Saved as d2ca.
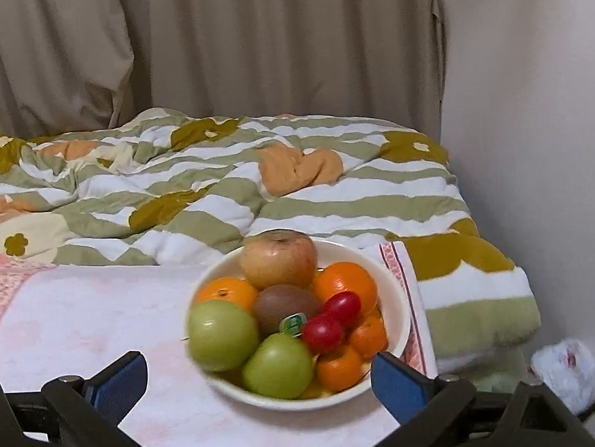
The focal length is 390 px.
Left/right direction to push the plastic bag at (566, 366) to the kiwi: left.
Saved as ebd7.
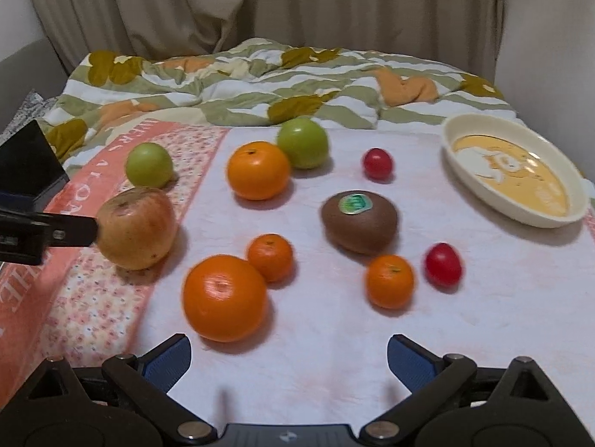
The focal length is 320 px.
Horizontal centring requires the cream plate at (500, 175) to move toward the left.
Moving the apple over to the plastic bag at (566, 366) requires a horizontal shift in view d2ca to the right.
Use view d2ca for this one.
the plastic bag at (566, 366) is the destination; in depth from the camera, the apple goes farther
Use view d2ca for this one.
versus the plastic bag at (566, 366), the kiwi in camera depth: closer
